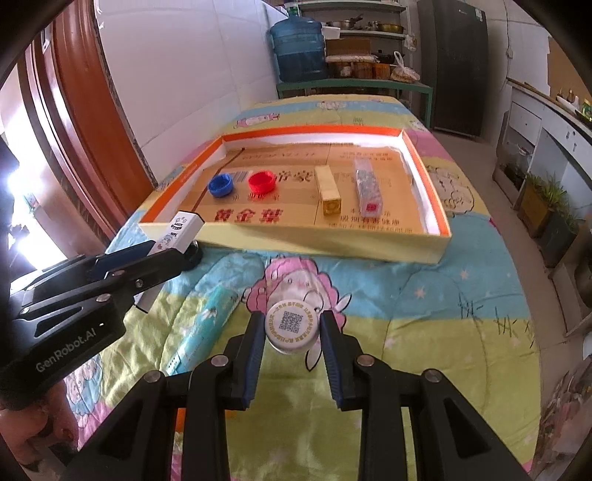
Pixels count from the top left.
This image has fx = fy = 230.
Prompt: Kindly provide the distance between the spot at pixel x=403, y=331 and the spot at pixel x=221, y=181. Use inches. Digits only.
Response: 9.8

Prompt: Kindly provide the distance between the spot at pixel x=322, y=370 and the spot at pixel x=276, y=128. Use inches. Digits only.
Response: 13.0

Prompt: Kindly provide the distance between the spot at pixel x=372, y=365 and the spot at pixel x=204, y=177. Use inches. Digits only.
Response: 12.0

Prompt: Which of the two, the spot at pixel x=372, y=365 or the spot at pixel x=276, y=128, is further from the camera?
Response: spot at pixel x=276, y=128

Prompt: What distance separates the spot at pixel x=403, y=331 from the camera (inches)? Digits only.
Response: 5.2

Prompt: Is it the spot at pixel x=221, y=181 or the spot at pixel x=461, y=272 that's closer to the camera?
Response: spot at pixel x=461, y=272

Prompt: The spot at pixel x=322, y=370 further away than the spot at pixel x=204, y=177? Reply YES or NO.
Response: NO

